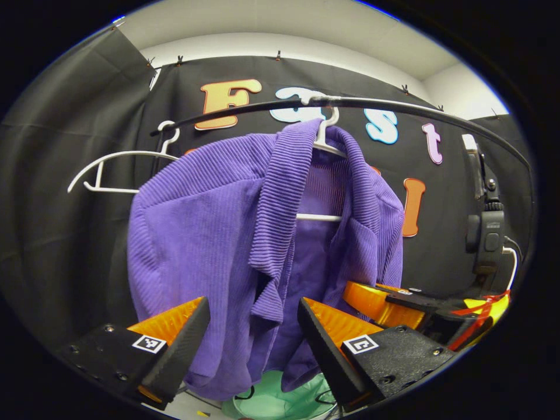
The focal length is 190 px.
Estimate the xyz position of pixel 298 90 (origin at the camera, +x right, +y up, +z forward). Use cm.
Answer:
(9.8, 58.2, 65.0)

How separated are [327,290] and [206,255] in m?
0.169

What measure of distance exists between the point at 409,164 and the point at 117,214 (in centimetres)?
126.1

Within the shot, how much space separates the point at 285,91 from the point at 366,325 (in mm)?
860

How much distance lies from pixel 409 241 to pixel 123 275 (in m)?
1.267

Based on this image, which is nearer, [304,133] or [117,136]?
[304,133]

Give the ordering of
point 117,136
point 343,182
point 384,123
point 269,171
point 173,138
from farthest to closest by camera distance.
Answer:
point 384,123
point 117,136
point 173,138
point 343,182
point 269,171

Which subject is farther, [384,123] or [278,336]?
[384,123]

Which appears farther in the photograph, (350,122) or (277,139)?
(350,122)

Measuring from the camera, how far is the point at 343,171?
0.751 feet

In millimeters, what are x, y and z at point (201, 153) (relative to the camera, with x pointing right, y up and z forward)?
(-72, 61, 156)

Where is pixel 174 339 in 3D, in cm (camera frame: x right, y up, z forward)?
(-5.4, -8.1, 6.5)

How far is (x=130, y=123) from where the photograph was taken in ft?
1.806

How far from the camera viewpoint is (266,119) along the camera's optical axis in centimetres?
64.5

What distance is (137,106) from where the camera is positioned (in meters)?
0.560

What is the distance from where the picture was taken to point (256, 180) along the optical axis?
16.5 cm

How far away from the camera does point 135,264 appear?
0.102 metres

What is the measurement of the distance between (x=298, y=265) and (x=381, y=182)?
183 mm

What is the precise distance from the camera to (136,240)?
10.7 cm

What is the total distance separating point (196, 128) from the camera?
633mm

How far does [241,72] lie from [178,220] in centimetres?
91.1

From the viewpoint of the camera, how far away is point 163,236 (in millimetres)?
124

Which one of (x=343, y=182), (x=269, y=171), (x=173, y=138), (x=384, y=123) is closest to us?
(x=269, y=171)
